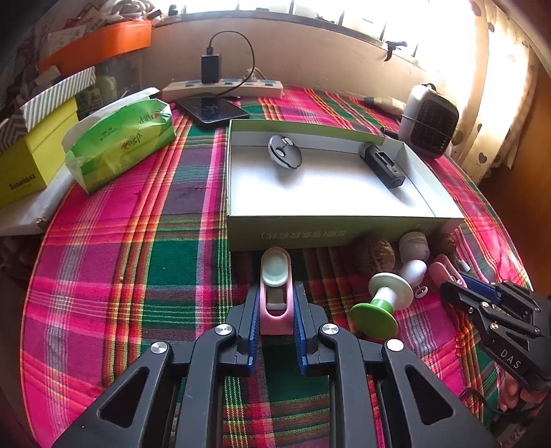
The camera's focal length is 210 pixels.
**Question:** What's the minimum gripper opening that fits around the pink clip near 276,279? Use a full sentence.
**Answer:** The estimated width of the pink clip near 276,279 is 1.7 cm.

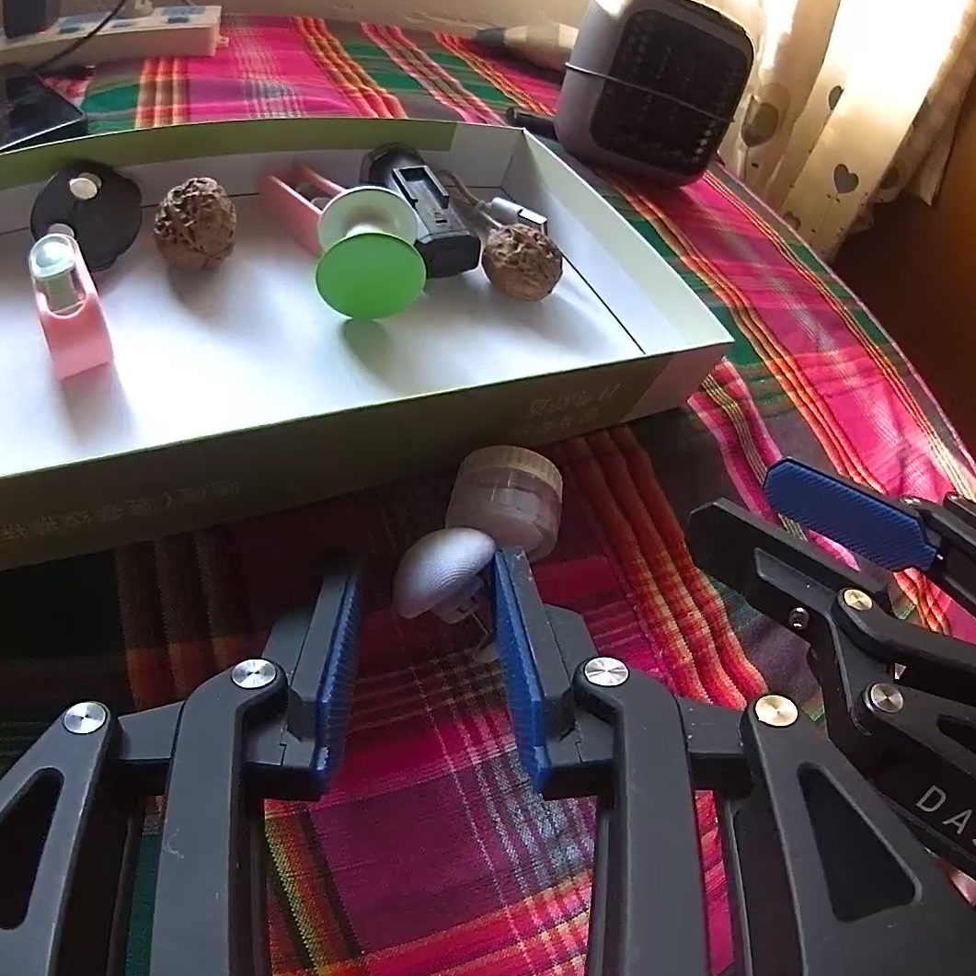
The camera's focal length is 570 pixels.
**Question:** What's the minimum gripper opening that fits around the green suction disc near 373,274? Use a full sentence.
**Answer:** The estimated width of the green suction disc near 373,274 is 3.3 cm.

